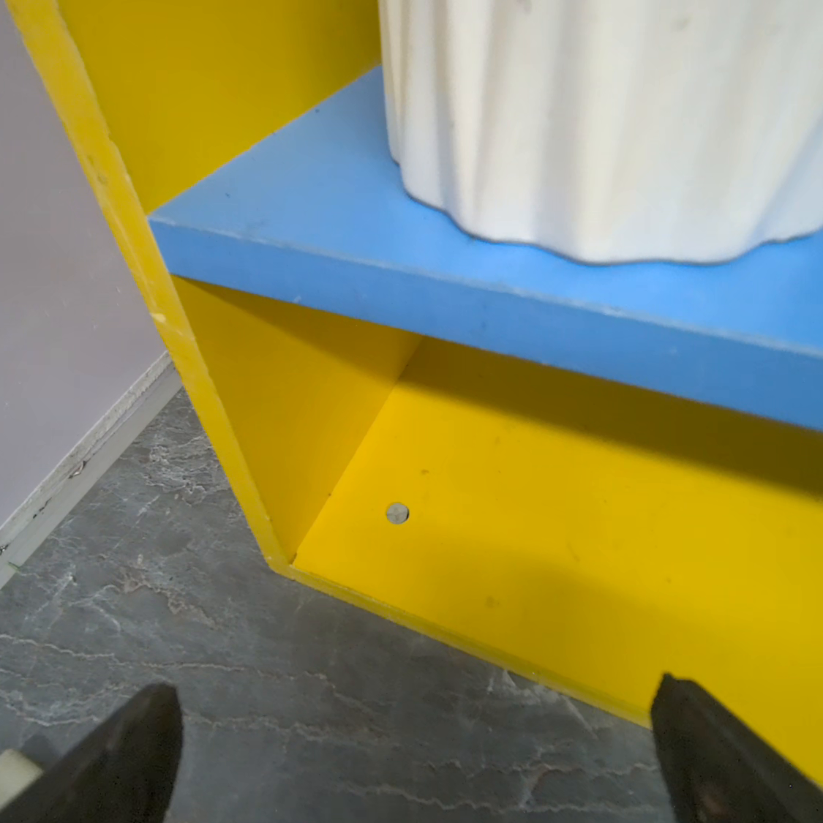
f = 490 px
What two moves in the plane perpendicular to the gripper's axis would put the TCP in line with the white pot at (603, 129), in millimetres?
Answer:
Right by 28mm; up by 92mm.
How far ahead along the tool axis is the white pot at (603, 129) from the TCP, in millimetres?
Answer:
Around 17mm.
